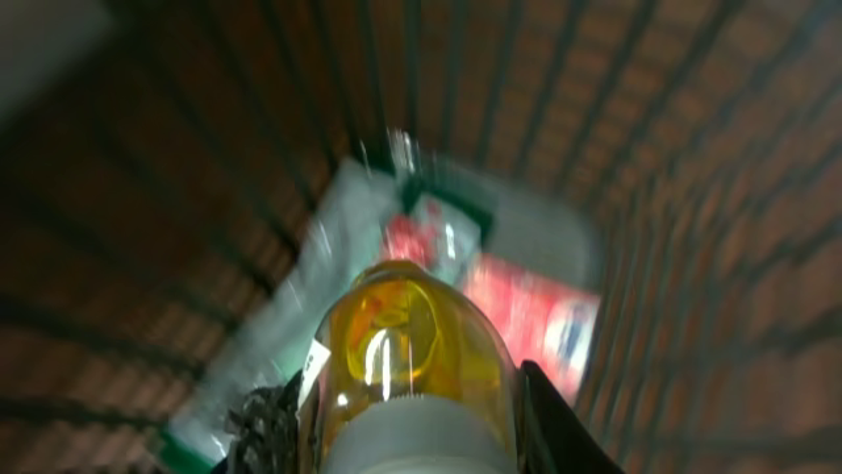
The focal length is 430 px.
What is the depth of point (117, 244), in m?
0.198
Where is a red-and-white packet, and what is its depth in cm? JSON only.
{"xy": [542, 314], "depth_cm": 22.2}
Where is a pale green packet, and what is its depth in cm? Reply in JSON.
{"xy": [309, 296], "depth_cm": 30.9}
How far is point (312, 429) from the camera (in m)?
0.085
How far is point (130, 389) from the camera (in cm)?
23.5
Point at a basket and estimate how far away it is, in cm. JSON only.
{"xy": [632, 157], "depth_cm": 29.5}
